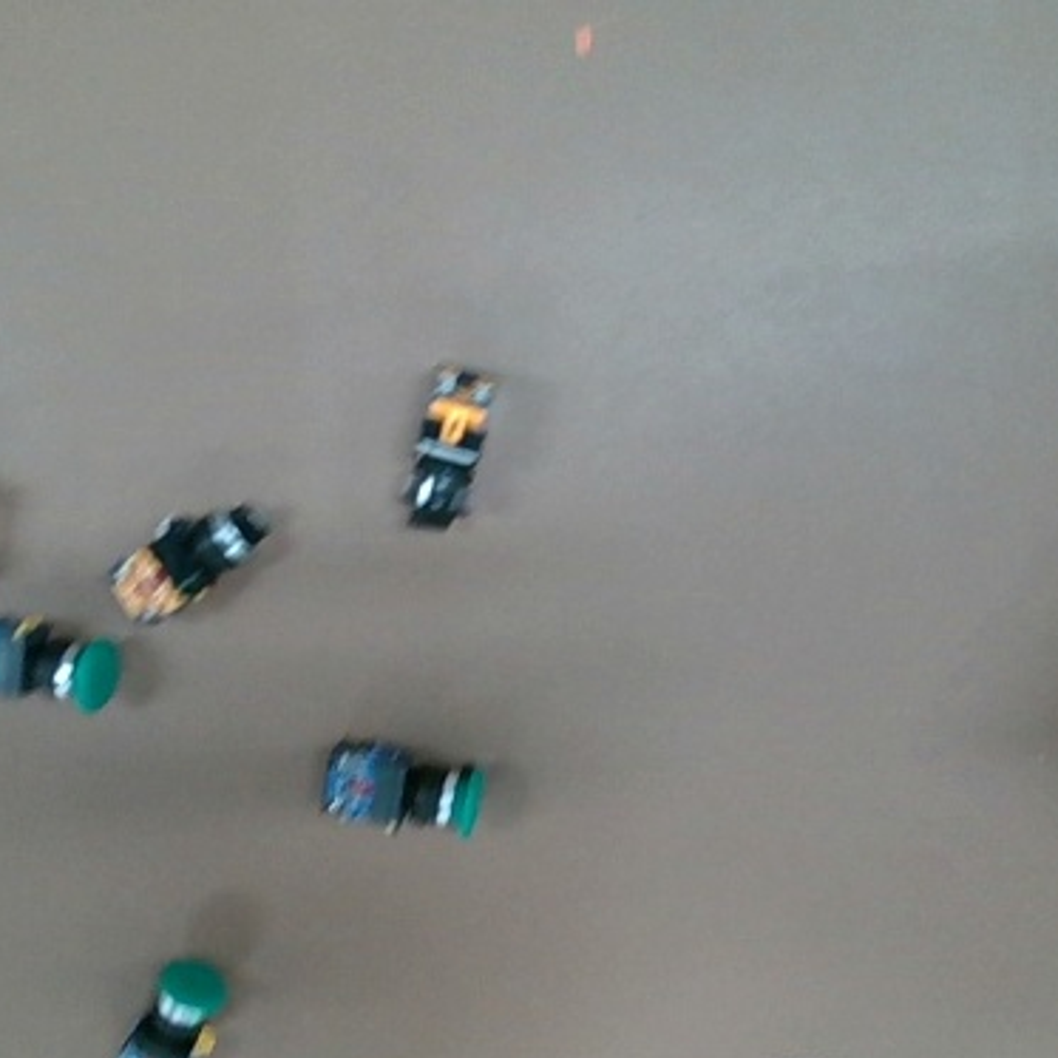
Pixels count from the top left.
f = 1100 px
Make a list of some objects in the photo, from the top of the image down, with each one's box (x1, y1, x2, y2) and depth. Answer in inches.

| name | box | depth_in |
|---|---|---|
| orange and black toy | [403, 363, 496, 530] | 19.8 |
| orange and black toy | [111, 505, 269, 624] | 20.9 |
| blue and green toy | [323, 737, 485, 840] | 21.8 |

